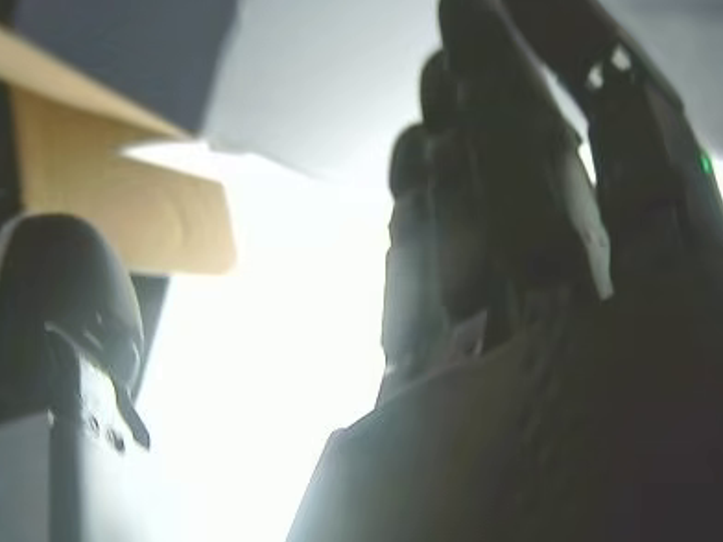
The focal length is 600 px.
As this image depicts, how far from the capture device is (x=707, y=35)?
0.341 meters

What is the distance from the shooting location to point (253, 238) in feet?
2.040

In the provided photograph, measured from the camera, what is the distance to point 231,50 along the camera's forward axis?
0.219 m

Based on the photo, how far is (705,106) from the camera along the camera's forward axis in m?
0.333
